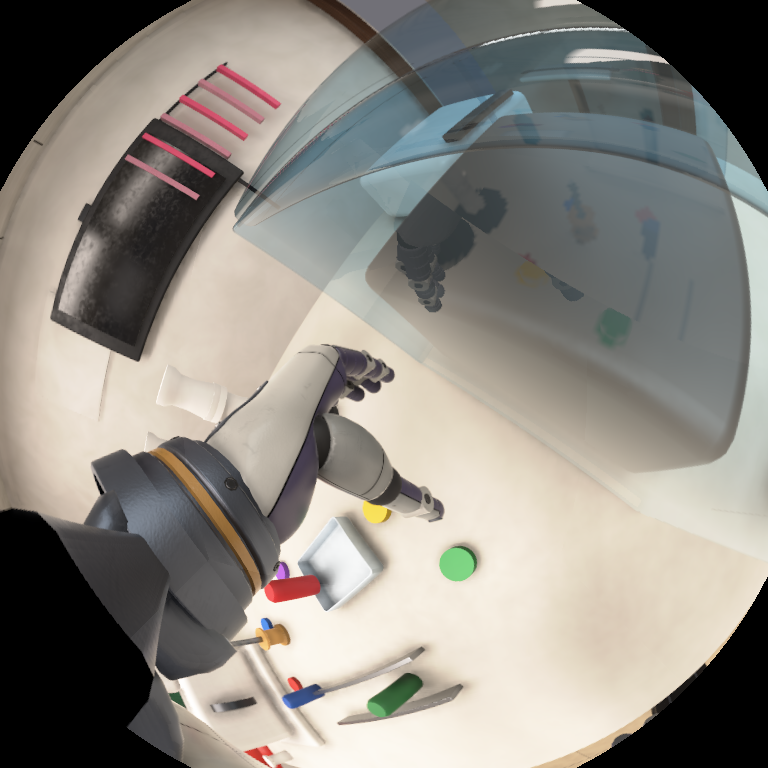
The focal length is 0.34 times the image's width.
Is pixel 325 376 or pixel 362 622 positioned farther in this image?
pixel 362 622

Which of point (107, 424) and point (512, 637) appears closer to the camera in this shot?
point (512, 637)

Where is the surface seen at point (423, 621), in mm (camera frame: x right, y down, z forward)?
(61, 369, 279)

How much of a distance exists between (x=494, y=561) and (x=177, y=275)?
1.721 metres

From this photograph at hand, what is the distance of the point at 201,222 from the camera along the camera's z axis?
92.1 cm

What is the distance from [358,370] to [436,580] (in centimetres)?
34.0

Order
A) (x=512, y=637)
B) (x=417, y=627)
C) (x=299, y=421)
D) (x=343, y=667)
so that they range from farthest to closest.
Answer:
(x=343, y=667)
(x=417, y=627)
(x=512, y=637)
(x=299, y=421)

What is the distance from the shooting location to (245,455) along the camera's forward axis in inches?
2.65

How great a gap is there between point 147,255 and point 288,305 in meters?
0.955

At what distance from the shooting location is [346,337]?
0.619m

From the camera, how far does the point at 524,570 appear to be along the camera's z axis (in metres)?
0.237

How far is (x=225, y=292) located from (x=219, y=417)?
4.057 feet

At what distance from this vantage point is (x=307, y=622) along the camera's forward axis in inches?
15.54

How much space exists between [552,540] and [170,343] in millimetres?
1806

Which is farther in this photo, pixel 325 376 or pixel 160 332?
pixel 160 332

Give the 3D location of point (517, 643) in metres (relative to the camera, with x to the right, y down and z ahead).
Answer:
(0.181, 0.352, 0.188)

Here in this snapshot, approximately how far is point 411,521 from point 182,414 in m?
1.746

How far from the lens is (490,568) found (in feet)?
0.870

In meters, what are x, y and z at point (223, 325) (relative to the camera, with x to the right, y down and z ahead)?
(-0.977, -0.356, 1.339)

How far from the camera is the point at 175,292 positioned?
3.485 ft

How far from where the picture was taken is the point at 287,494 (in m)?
0.070

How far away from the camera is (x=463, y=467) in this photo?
346mm

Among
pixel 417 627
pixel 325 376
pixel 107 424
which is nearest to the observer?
pixel 325 376
